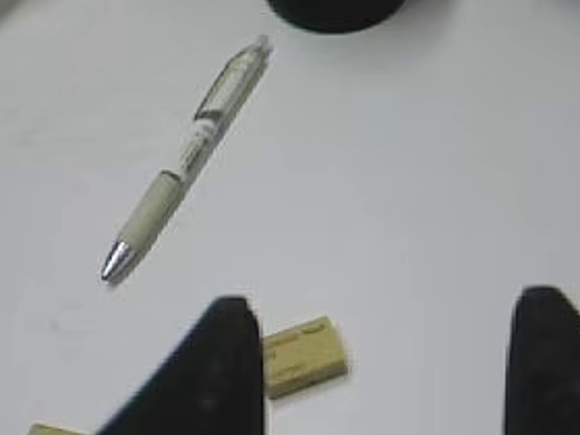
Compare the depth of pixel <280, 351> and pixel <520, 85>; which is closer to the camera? pixel <280, 351>
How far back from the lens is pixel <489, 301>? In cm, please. 38.9 cm
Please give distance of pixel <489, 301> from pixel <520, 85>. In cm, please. 11.2 cm
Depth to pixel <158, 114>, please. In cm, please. 46.4 cm
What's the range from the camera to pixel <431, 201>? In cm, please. 41.8 cm
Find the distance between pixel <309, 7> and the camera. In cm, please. 47.2 cm
